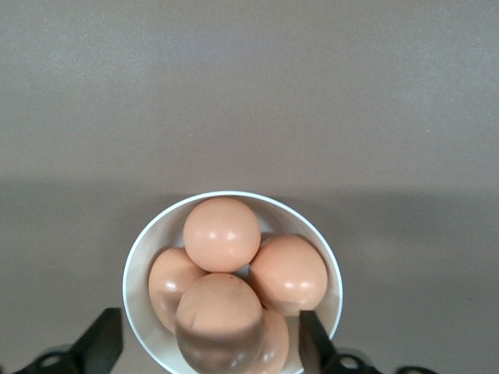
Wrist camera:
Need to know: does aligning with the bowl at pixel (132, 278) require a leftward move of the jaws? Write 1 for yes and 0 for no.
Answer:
1
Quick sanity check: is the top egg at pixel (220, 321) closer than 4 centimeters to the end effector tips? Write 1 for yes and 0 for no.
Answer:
1
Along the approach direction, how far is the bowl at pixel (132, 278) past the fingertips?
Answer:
20 millimeters ahead.
